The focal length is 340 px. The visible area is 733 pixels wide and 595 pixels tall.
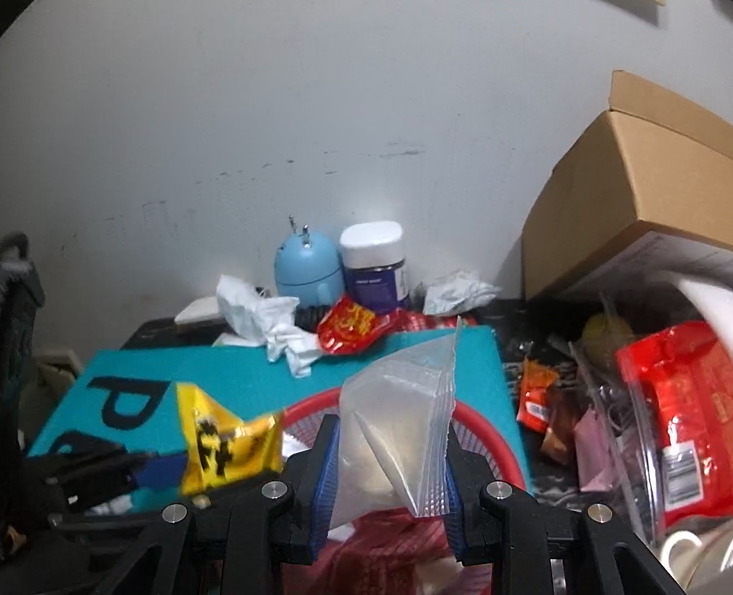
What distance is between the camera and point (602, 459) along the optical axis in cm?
16.5

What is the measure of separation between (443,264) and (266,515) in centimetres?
37.7

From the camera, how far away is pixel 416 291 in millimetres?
403

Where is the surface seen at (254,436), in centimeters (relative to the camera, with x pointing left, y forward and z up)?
(5.0, 13.6, -6.0)

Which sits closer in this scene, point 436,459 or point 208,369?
point 436,459

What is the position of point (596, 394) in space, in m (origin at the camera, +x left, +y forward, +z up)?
(-0.166, 0.197, -0.066)

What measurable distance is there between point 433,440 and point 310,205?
0.355 meters

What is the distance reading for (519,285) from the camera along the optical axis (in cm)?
40.6

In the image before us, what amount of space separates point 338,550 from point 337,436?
7.4 centimetres

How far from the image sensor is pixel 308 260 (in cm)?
36.4

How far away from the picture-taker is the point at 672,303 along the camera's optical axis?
0.611 ft

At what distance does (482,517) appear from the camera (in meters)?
0.065

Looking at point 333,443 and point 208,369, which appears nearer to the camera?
point 333,443

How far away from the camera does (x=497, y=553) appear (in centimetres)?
5.5

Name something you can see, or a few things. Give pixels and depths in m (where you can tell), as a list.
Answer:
- cardboard box (663, 191): 0.140 m
- clear zip bag (400, 422)

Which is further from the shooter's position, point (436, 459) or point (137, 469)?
point (137, 469)

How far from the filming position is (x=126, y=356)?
41.6 cm

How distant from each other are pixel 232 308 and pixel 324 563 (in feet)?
1.060
